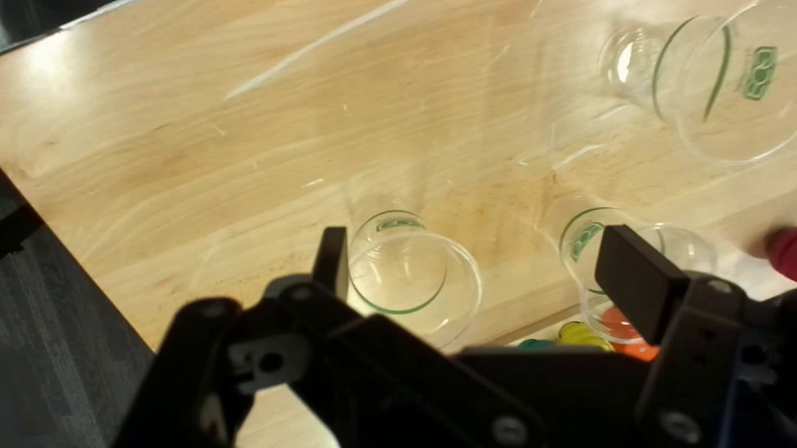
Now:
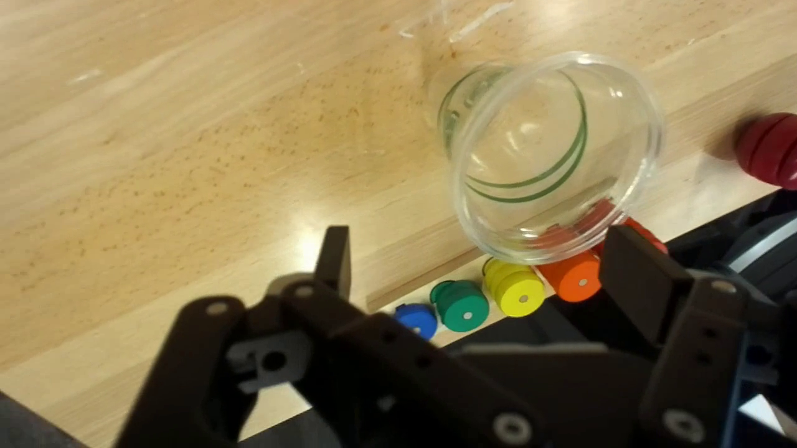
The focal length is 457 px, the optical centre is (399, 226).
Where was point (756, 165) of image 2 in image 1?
[784, 266]
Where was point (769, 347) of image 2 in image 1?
on the gripper
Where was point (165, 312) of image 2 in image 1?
hidden
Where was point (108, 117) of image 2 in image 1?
[318, 208]
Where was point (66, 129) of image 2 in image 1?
[290, 214]
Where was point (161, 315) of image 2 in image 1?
hidden
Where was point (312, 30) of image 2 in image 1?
[460, 158]
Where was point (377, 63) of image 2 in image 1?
[501, 180]
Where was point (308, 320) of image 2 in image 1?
on the gripper
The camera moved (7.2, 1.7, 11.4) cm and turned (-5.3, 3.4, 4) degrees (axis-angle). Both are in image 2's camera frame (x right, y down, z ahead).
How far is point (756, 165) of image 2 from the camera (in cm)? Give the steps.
Match in image 1: (784, 266)
Lens distortion: small
With the camera's turn undone = (784, 266) rotated by (5.3, -3.4, -4) degrees = (740, 198)
Disparity in y = 198 - 165 = 33 px
Pixels from centre = 198 - 226 = -28 px
Depth = (focal length · move down - pixels from centre · move ahead) / disparity = (457 · 1.7 - (-28) · 11.4) / 33 = (776.9 - (-319.2)) / 33 = 1096.1 / 33 = 33.2 cm
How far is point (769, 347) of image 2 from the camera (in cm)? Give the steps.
Match in image 1: it moves with the camera, so can't triangulate
Depth by eye ≈ 11.3 cm
